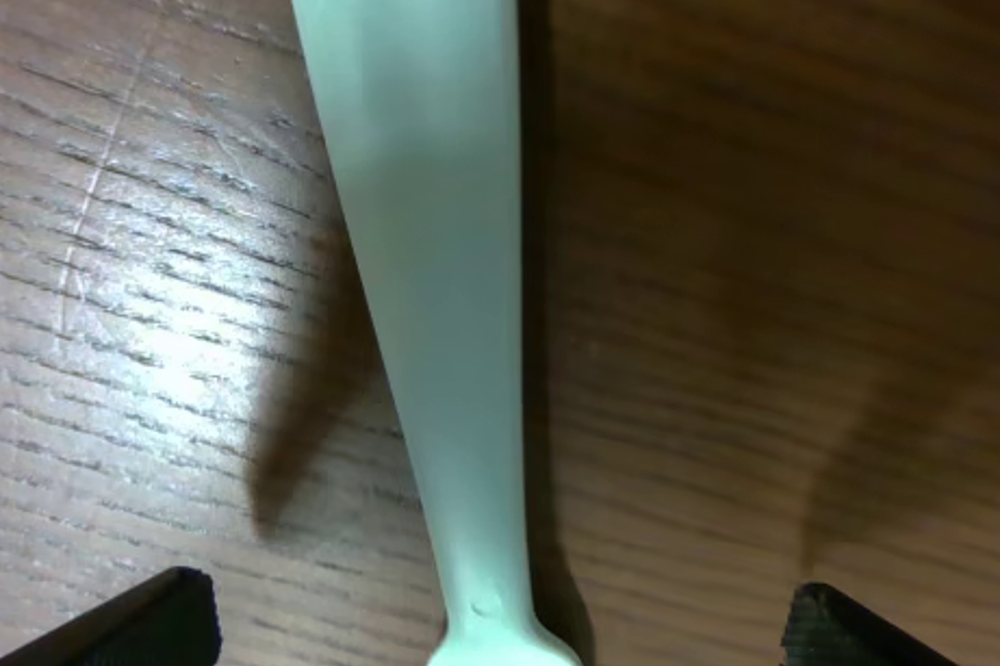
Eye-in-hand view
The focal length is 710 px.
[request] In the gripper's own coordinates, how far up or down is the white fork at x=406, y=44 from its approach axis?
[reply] 2.8 in up
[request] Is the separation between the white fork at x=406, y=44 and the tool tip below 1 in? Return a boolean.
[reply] false
